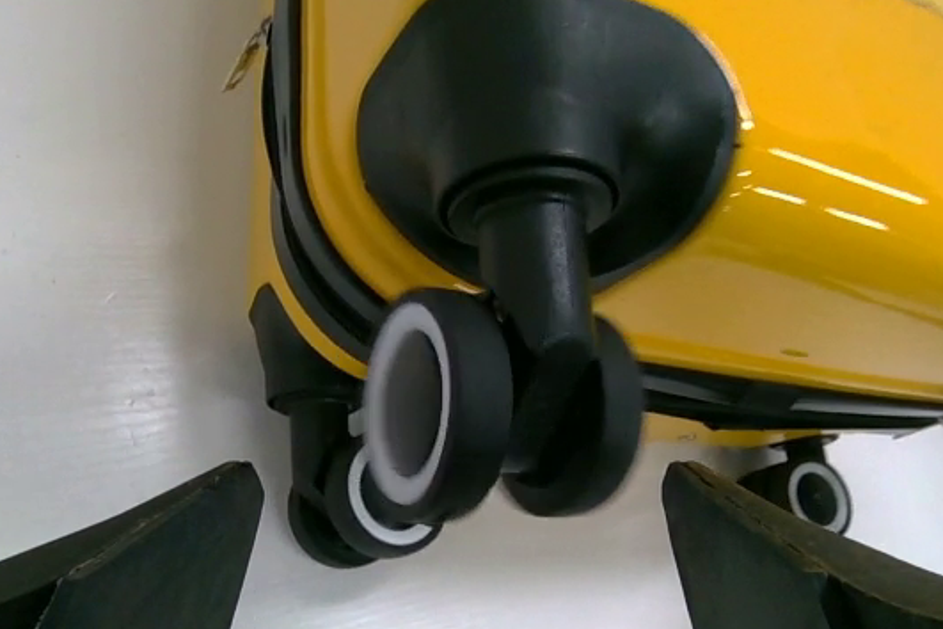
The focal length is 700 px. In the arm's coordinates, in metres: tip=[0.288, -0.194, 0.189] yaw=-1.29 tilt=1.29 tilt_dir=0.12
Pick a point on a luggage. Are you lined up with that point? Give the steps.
Luggage: pixel (720, 201)
Going straight down, the gripper lands at: (459, 474)
Offset right in the image: about 0.055 m
Offset up in the image: about 0.068 m
Image right, in the arm's axes = (cos(yaw), sin(yaw)) = (cos(-1.29), sin(-1.29)) = (0.277, -0.961)
Image up, in the arm's axes = (-sin(yaw), cos(yaw)) = (0.961, 0.277)
Move = offset right * image right + offset up * image up = 0.055 * (0.277, -0.961) + 0.068 * (0.961, 0.277) = (0.081, -0.034) m
Target = tip + move = (0.288, -0.194) + (0.081, -0.034) = (0.369, -0.228) m
Length of the move = sqrt(0.081^2 + (-0.034)^2) = 0.088 m
Lined up (within 0.02 m)? 0.088 >= 0.02, so no
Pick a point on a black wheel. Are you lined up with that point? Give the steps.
Black wheel: pixel (581, 469)
Going straight down, the gripper lands at: (459, 474)
Offset right in the image: about 0.028 m
Offset up in the image: about 0.003 m
Image right, in the arm's axes = (cos(yaw), sin(yaw)) = (cos(-1.29), sin(-1.29)) = (0.277, -0.961)
Image up, in the arm's axes = (-sin(yaw), cos(yaw)) = (0.961, 0.277)
Move = offset right * image right + offset up * image up = 0.028 * (0.277, -0.961) + 0.003 * (0.961, 0.277) = (0.011, -0.026) m
Target = tip + move = (0.288, -0.194) + (0.011, -0.026) = (0.299, -0.220) m
Length of the move = sqrt(0.011^2 + (-0.026)^2) = 0.028 m
Lined up (within 0.02 m)? 0.028 >= 0.02, so no
